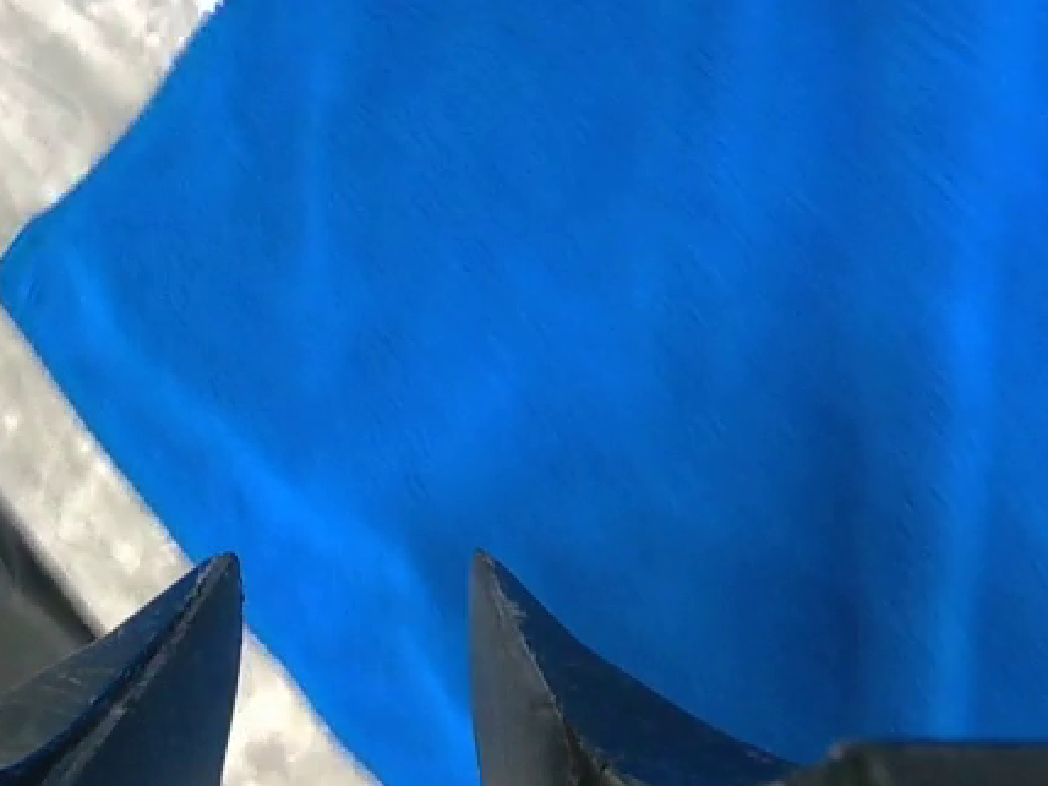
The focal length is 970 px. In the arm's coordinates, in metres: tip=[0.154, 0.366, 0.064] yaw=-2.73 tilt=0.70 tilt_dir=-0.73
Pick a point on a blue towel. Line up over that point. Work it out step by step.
Blue towel: pixel (662, 241)
Going straight down, the gripper lands at: (442, 496)
Error right in the picture: about 0.040 m
Error up in the picture: about 0.051 m
Picture right, in the arm's axes = (cos(yaw), sin(yaw)) = (cos(-2.73), sin(-2.73)) = (-0.916, -0.400)
Picture up, in the arm's axes = (-sin(yaw), cos(yaw)) = (0.400, -0.916)
Move = error right * picture right + error up * picture up = 0.040 * (-0.916, -0.400) + 0.051 * (0.400, -0.916) = (-0.016, -0.063) m
Goal = tip + move = (0.154, 0.366) + (-0.016, -0.063) = (0.138, 0.303) m
Length of the move = sqrt((-0.016)^2 + (-0.063)^2) = 0.065 m
Lined up before moving (within 0.02 m)? 0.065 >= 0.02, so no
